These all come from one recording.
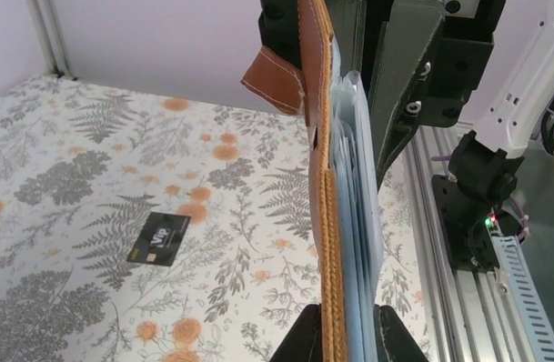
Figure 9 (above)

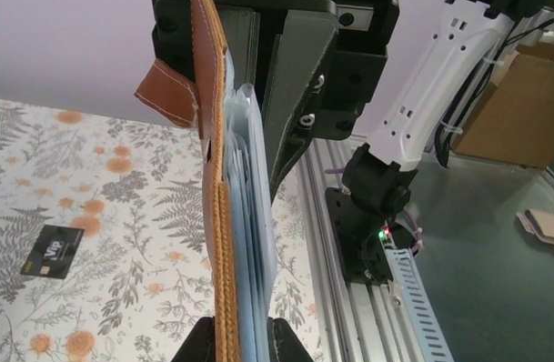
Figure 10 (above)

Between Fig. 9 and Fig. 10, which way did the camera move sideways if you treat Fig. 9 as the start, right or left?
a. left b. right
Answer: b
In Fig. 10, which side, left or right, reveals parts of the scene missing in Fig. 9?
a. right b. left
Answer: a
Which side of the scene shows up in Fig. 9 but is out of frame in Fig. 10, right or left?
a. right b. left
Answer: b
